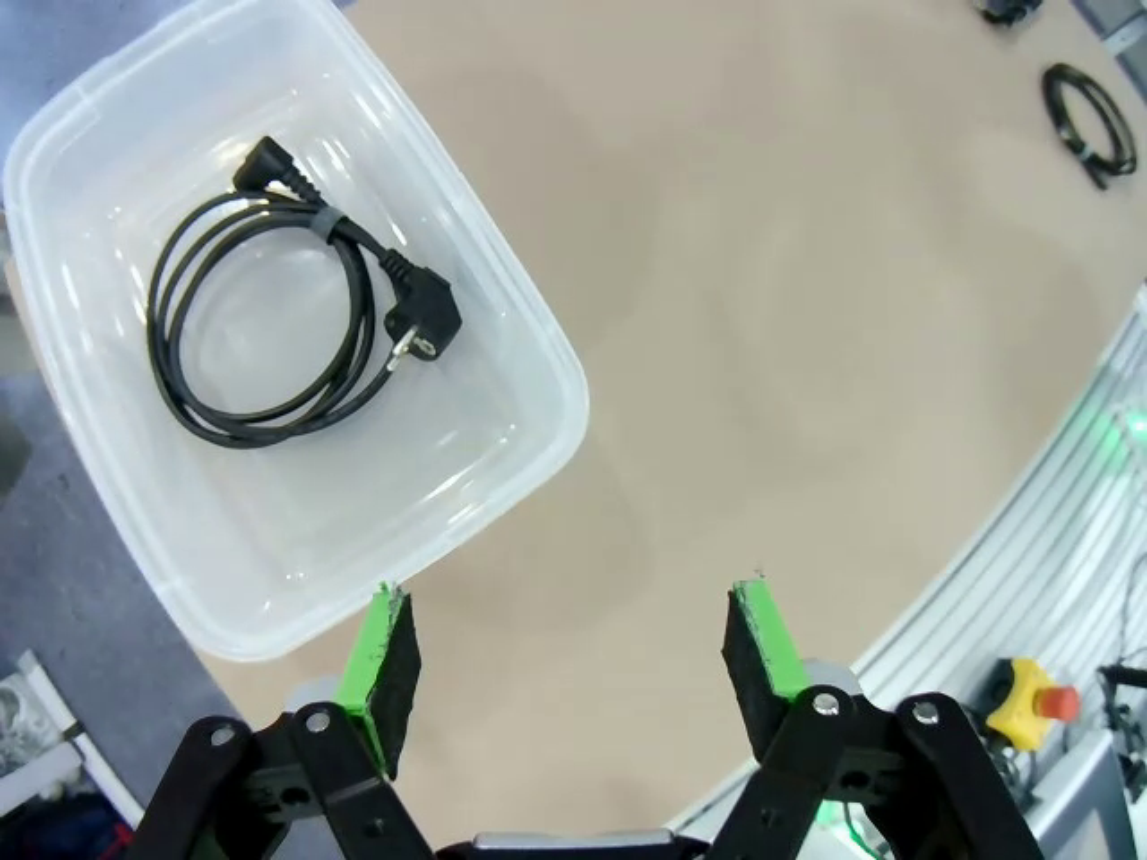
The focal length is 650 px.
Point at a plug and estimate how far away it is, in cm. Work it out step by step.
Location: (423, 309)
Endpoints: (391, 336), (437, 274)
Span in the image = sqrt((437 - 391)^2 + (336 - 274)^2) = 77 px
Real span ≈ 4.2 cm
Distance = focal length * real span / span in the image = 650 * 4.2 / 77 = 35.5 cm
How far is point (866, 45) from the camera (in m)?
0.456
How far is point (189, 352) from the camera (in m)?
0.344
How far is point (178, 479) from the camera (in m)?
0.303
